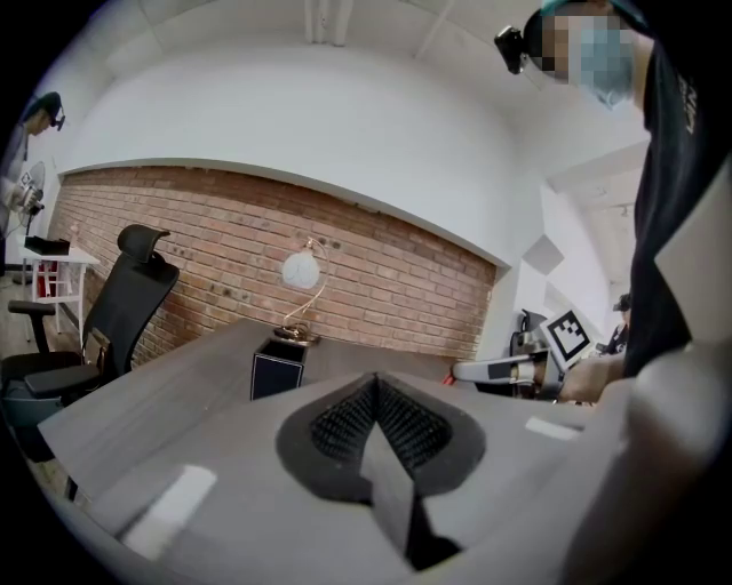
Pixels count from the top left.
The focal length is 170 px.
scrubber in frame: False
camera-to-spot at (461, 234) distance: 79.5cm
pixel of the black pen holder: (277, 371)
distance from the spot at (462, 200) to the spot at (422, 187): 25.1cm
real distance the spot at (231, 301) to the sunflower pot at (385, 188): Can't see any sunflower pot
